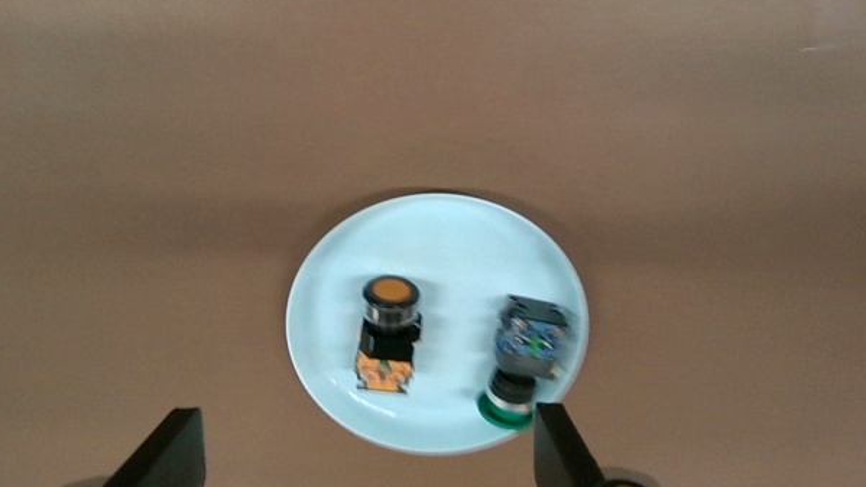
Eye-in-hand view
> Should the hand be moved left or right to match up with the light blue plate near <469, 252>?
Right for the light blue plate.
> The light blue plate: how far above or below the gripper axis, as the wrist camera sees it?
17 mm up.
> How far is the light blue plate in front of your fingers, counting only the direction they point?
183 mm in the pointing direction.
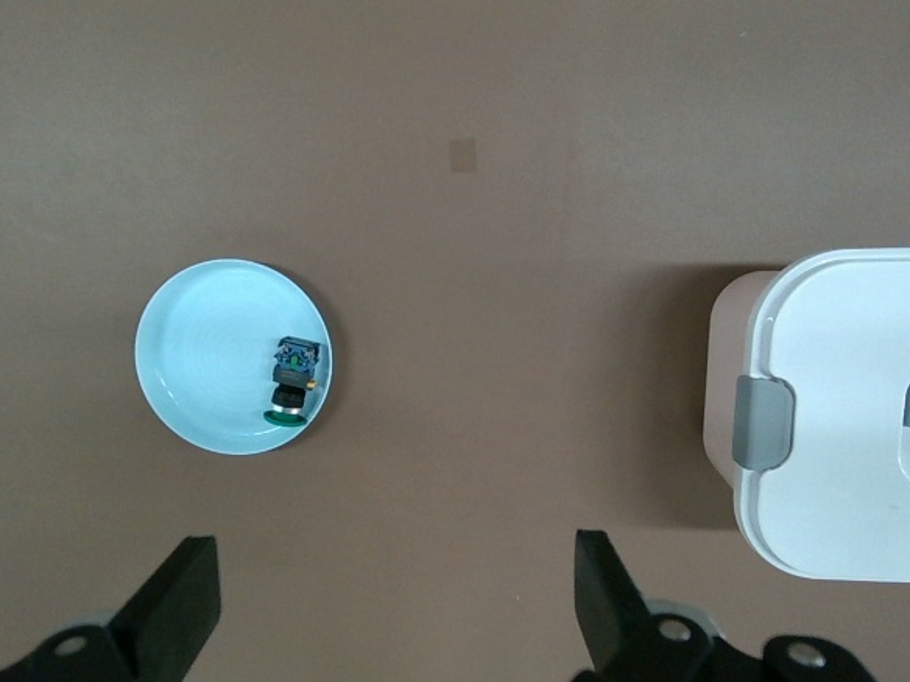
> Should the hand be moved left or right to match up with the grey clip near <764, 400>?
Right for the grey clip near <764, 400>.
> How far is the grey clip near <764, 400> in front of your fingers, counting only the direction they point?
242 mm in the pointing direction.
